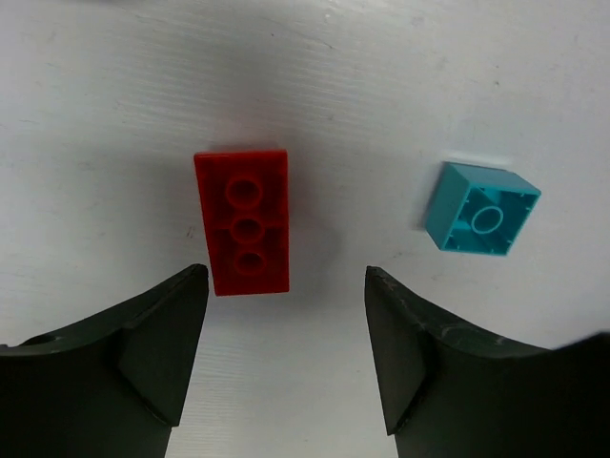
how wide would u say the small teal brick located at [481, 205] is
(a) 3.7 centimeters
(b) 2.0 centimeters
a

